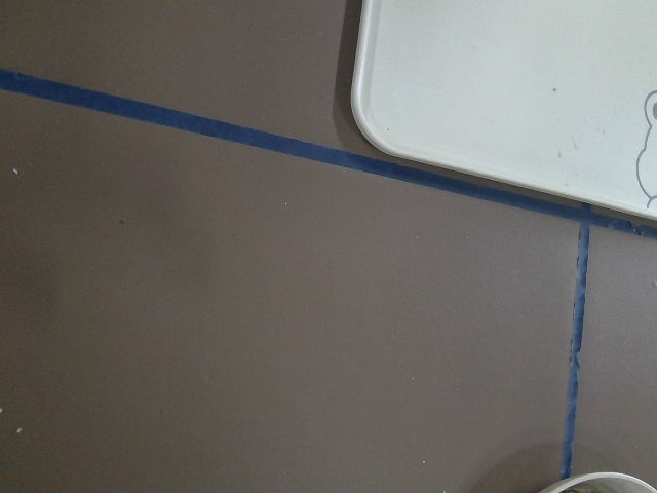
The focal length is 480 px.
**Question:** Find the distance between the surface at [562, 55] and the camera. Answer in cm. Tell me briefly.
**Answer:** 35.6cm, roughly.

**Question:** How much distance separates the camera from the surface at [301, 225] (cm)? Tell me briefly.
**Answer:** Somewhere near 28.0cm.

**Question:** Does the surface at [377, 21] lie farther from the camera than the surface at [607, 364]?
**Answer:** no

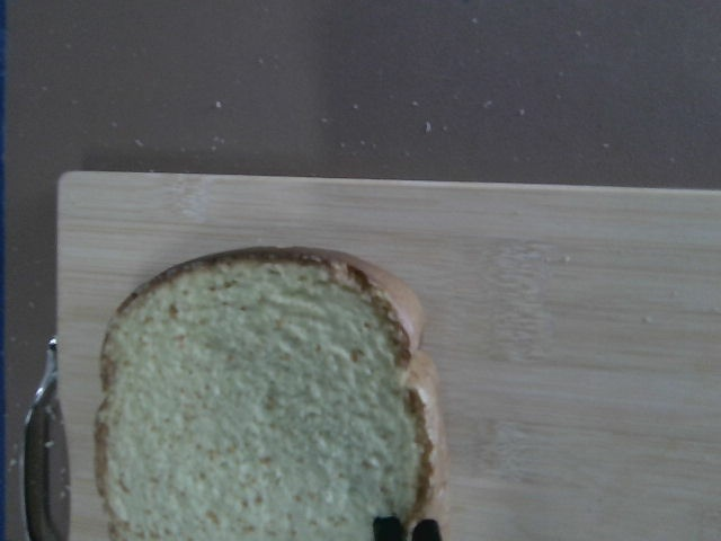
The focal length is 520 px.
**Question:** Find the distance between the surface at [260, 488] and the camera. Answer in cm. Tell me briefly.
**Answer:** 15.5cm, roughly.

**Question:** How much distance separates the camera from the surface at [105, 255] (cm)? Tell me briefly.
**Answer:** Somewhere near 18.6cm.

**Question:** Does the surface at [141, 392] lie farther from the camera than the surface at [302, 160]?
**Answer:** no

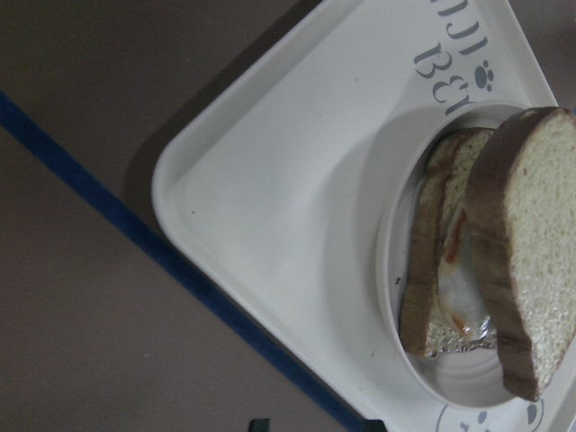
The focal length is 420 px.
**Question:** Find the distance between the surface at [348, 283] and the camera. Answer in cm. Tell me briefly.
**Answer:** 24.5cm, roughly.

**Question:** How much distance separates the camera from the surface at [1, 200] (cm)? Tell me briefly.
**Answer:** Somewhere near 16.6cm.

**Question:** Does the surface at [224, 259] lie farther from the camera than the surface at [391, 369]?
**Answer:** no

